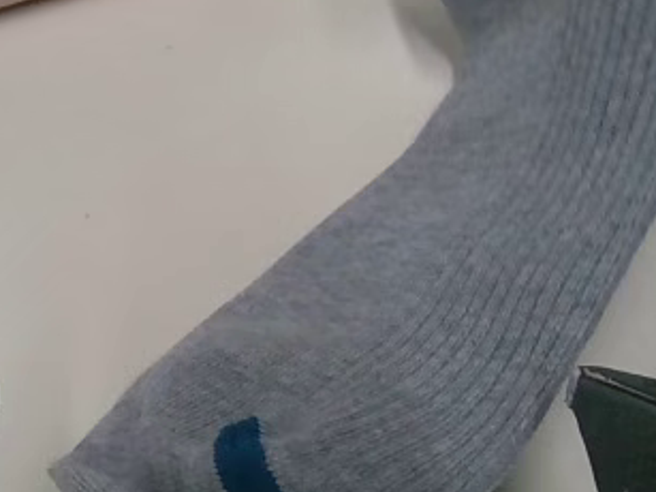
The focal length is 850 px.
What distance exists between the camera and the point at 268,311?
4.85 inches

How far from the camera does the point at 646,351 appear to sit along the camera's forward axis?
0.15 m

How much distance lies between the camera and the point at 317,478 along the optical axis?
11.8 cm

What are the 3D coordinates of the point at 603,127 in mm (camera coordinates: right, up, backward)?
(46, 20, -151)

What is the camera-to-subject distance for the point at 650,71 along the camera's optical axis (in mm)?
150

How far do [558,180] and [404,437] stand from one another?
0.05 metres

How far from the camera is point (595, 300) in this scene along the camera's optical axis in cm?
13.7

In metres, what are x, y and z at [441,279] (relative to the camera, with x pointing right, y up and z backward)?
(0.017, -0.005, -0.134)

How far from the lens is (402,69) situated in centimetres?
23.8

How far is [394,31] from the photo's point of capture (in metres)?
0.26

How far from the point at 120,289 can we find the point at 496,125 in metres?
0.09

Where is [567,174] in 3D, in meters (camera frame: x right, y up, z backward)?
(0.039, 0.012, -0.149)

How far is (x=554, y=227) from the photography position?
0.14 metres

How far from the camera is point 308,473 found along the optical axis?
0.12 meters
